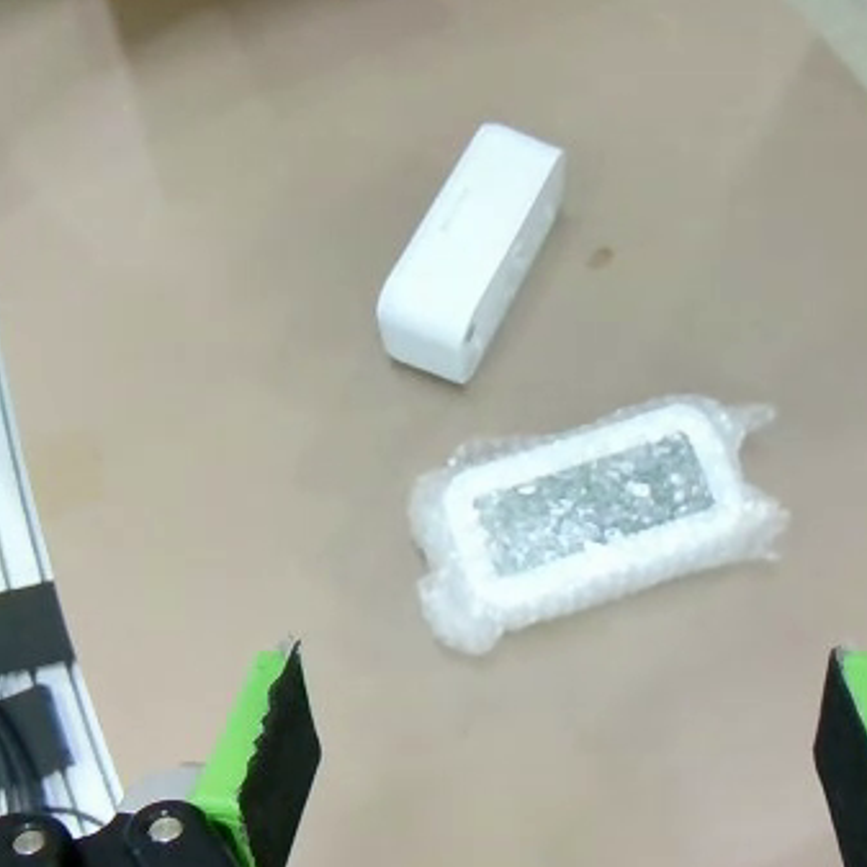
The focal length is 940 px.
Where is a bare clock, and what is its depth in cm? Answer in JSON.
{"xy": [472, 248], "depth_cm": 46.1}
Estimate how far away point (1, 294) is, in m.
0.534
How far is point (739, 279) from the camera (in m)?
0.537
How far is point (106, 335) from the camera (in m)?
0.522
